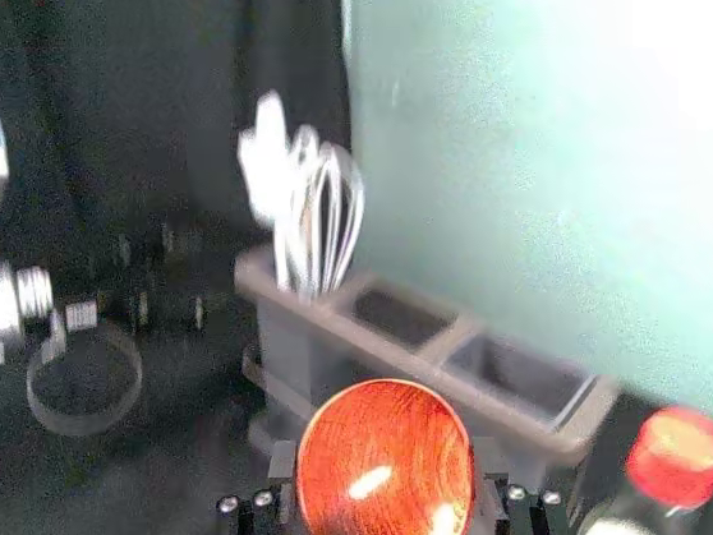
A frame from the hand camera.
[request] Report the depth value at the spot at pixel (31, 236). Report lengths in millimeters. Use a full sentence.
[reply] In camera coordinates, the spot at pixel (31, 236) has a depth of 751 mm.
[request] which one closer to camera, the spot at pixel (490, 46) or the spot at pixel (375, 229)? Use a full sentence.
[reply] Weighing the spot at pixel (490, 46) against the spot at pixel (375, 229) for camera distance, the nearer is the spot at pixel (490, 46).
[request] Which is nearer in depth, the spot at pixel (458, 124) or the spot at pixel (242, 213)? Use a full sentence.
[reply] Weighing the spot at pixel (458, 124) against the spot at pixel (242, 213) for camera distance, the nearer is the spot at pixel (458, 124).
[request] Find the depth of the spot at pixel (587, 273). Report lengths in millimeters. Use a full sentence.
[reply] The spot at pixel (587, 273) has a depth from the camera of 780 mm.
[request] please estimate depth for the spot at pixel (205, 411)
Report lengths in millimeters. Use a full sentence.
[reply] The camera's distance to the spot at pixel (205, 411) comes out to 439 mm.
